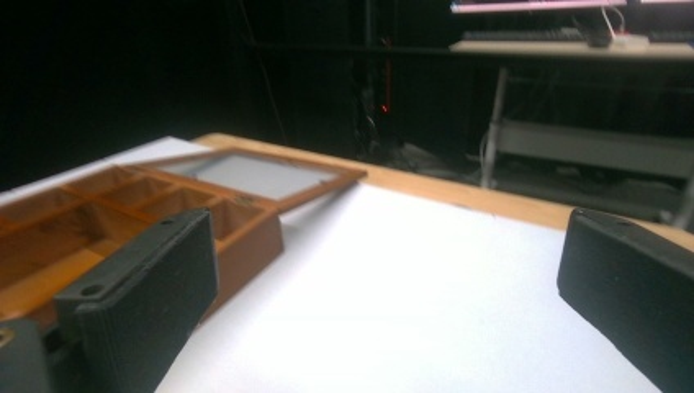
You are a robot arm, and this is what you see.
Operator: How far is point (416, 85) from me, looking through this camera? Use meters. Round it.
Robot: 2.13 meters
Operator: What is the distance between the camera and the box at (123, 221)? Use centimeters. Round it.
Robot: 35 centimeters
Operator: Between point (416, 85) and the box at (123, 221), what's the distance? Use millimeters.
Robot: 2016 millimeters
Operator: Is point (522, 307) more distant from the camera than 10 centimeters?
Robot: Yes
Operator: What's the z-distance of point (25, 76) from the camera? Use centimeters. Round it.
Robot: 106 centimeters
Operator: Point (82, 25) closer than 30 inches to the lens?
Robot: No
